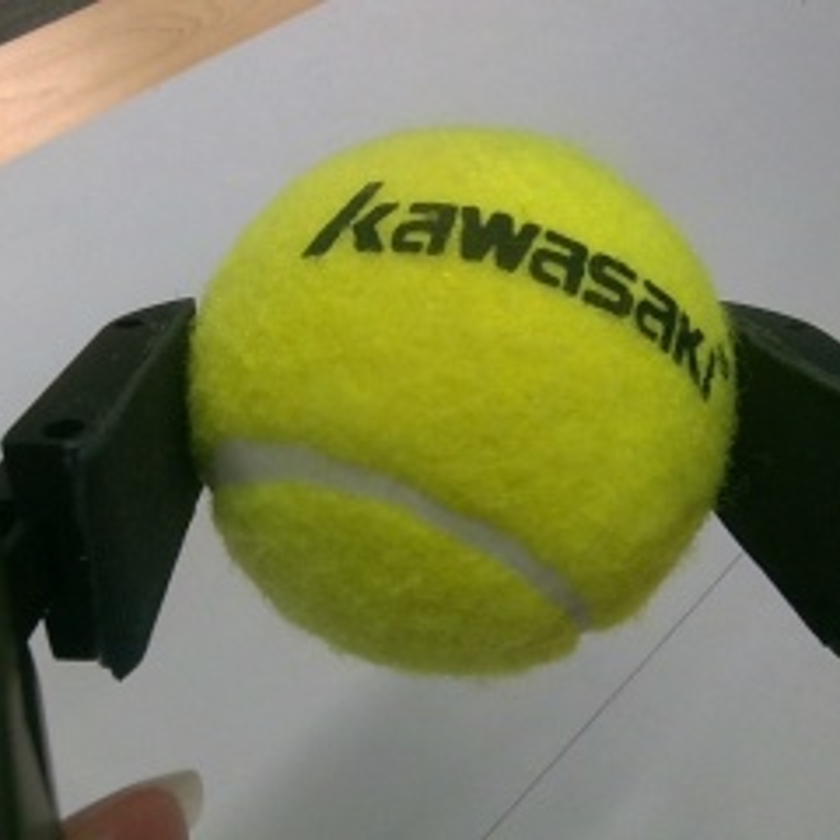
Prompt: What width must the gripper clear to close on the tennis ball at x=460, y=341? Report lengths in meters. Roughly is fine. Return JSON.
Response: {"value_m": 0.07}

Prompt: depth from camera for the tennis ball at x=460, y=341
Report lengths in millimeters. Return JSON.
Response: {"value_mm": 77}

